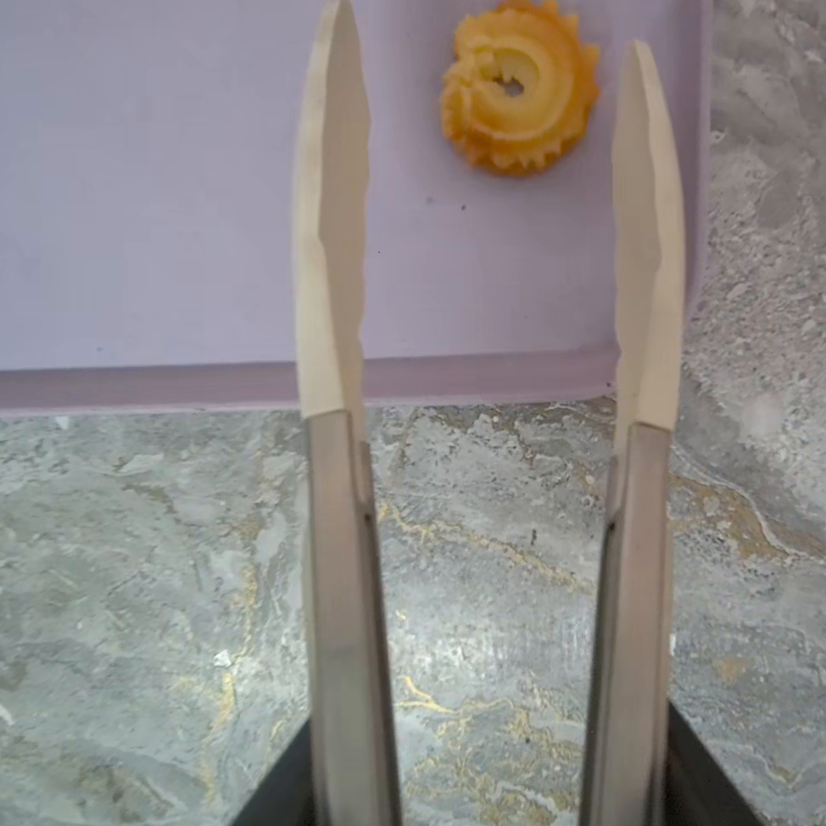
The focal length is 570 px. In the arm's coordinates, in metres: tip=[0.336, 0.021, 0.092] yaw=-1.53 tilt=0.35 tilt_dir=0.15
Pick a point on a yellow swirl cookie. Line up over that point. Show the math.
Yellow swirl cookie: pixel (516, 44)
Spot straight below the gripper: (527, 553)
Offset right in the picture ≈ -0.004 m
Offset up in the picture ≈ 0.129 m
Picture right, in the arm's axes = (cos(yaw), sin(yaw)) = (cos(-1.53), sin(-1.53)) = (0.041, -0.999)
Picture up, in the arm's axes = (-sin(yaw), cos(yaw)) = (0.999, 0.041)
Move = offset right × picture right + offset up × picture up = -0.004 × (0.041, -0.999) + 0.129 × (0.999, 0.041) = (0.129, 0.009) m
Goal = tip + move = (0.336, 0.021) + (0.129, 0.009) = (0.465, 0.030) m
Distance to move = √(0.129² + 0.009²) = 0.129 m
Lined up already (within 0.02 m)? 0.129 ≥ 0.02, so no
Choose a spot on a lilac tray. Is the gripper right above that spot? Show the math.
Lilac tray: pixel (8, 86)
Spot straight below the gripper: (527, 553)
Offset right in the picture ≈ -0.145 m
Offset up in the picture ≈ 0.125 m
Picture right, in the arm's axes = (cos(yaw), sin(yaw)) = (cos(-1.53), sin(-1.53)) = (0.041, -0.999)
Picture up, in the arm's axes = (-sin(yaw), cos(yaw)) = (0.999, 0.041)
Move = offset right × picture right + offset up × picture up = -0.145 × (0.041, -0.999) + 0.125 × (0.999, 0.041) = (0.119, 0.150) m
Goal = tip + move = (0.336, 0.021) + (0.119, 0.150) = (0.455, 0.171) m
Distance to move = √(0.119² + 0.150²) = 0.191 m
Lined up (within 0.02 m)? 0.191 ≥ 0.02, so no
